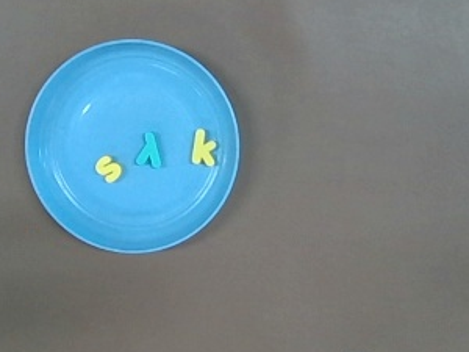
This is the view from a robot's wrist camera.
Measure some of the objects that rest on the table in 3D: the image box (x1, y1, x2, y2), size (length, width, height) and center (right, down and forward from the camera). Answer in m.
- blue plate: [25, 39, 239, 253]; [0.194, 0.192, 0.019]; [-0.094, -0.028, 0.567] m

